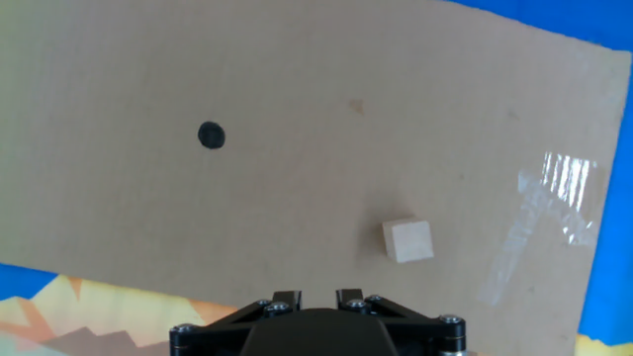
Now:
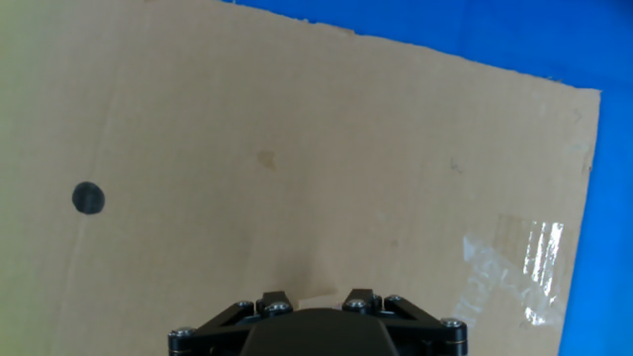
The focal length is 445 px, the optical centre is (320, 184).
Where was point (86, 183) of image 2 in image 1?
[209, 122]
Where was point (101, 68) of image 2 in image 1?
[220, 25]
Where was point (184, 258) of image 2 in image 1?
[290, 186]
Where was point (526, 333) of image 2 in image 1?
[567, 252]
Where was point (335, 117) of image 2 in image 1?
[414, 70]
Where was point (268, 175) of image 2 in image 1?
[358, 118]
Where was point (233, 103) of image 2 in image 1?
[329, 57]
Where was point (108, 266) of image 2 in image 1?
[229, 192]
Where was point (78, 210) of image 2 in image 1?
[203, 145]
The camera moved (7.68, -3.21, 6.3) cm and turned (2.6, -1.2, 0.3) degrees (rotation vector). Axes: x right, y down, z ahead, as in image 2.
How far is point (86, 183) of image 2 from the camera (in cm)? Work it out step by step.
In image 1: (209, 122)
Lens distortion: small
Corrected for the turn = (209, 122) rotated by (-2.6, 1.2, -0.3) degrees = (219, 143)
Shift in x = 219 - 86 = 133 px
Pixels from centre = 219 - 320 = -101 px
Depth = (focal length * move right - pixels from centre * move ahead) / shift = (445 * 7.68 - (-101) * 6.3) / 133 = (3417.6 - (-636.3)) / 133 = 4053.9 / 133 = 30.5 cm
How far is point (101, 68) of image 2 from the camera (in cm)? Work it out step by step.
In image 1: (220, 25)
Lens distortion: small
Corrected for the turn = (220, 25) rotated by (-2.6, 1.2, -0.3) degrees = (230, 49)
Shift in x = 230 - 101 = 129 px
Pixels from centre = 230 - 320 = -90 px
Depth = (focal length * move right - pixels from centre * move ahead) / shift = (445 * 7.68 - (-90) * 6.3) / 129 = (3417.6 - (-567)) / 129 = 3984.6 / 129 = 30.9 cm
